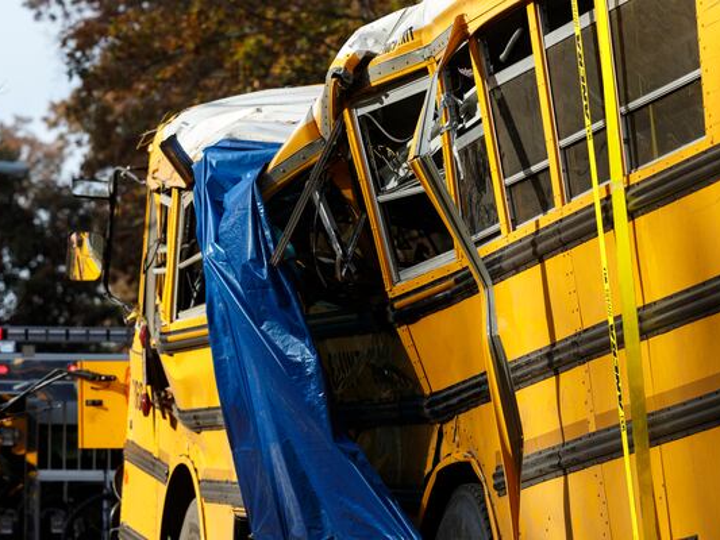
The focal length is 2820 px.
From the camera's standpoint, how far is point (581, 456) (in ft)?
30.4

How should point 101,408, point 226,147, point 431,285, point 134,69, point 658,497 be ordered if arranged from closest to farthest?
1. point 658,497
2. point 431,285
3. point 226,147
4. point 101,408
5. point 134,69

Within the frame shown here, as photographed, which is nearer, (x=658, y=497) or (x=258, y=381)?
(x=658, y=497)

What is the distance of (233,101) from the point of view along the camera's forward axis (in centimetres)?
1623

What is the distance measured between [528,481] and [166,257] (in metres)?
6.46

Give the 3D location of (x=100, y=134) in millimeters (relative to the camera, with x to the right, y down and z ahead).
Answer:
(-4131, -2162, 44986)

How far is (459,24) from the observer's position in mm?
10373

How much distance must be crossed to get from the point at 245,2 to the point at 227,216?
24.0 meters

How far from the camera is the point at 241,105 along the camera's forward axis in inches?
623

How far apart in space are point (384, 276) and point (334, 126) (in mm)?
689

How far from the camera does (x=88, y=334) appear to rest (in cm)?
2530

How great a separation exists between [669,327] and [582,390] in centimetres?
88

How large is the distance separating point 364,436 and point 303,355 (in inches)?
22.7

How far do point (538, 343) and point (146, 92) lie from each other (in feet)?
101

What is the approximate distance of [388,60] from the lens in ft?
37.5

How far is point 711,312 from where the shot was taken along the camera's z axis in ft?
27.0

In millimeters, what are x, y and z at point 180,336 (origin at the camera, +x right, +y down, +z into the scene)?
(-954, 355, 15003)

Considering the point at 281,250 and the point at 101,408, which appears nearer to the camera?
the point at 281,250

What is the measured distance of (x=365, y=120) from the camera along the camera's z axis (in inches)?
468

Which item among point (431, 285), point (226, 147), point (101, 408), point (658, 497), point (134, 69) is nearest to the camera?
point (658, 497)

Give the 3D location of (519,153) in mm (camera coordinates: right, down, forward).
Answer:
(568, -416, 10053)

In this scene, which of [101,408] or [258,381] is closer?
[258,381]

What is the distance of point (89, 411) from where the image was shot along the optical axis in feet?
67.6
